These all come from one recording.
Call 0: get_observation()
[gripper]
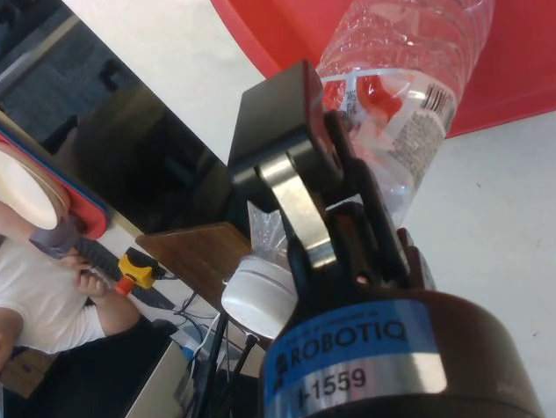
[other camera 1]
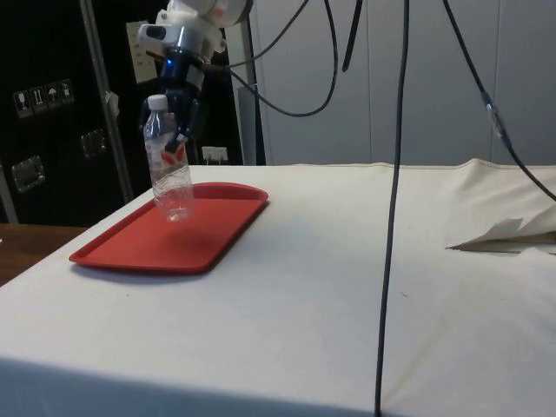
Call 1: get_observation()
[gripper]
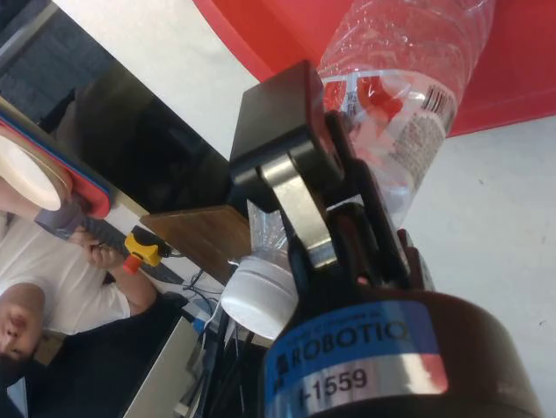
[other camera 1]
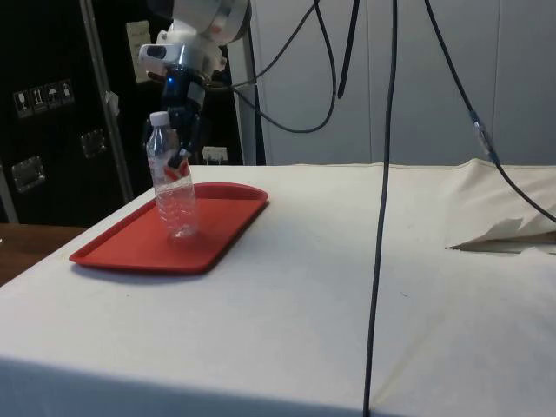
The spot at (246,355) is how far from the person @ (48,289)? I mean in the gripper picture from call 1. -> 0.67 m
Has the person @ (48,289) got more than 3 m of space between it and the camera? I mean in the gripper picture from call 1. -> no
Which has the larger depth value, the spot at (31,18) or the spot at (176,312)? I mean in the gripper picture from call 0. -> the spot at (176,312)
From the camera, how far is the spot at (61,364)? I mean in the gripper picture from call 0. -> 2.11 m
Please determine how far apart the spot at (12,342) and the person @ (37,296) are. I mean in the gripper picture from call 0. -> 0.15 m
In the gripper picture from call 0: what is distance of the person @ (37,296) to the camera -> 1.52 m
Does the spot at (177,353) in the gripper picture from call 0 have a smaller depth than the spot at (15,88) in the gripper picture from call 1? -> yes
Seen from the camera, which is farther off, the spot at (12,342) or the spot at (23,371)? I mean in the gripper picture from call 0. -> the spot at (23,371)
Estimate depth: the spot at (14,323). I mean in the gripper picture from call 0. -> 1.45 m
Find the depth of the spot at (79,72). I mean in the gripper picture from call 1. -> 2.39 m
